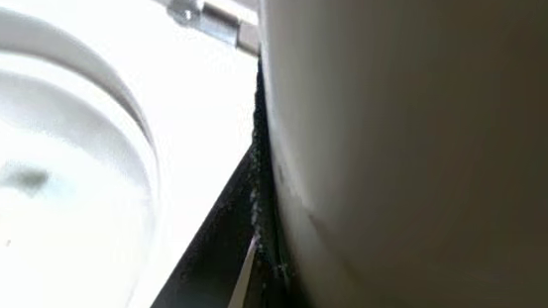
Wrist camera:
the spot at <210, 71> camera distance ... 46.7 cm
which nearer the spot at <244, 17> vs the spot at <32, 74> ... the spot at <244, 17>
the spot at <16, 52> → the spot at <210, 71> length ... 15.3 cm
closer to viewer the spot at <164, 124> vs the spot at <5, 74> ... the spot at <164, 124>
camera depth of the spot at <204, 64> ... 46.6 cm
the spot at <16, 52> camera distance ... 50.9 cm
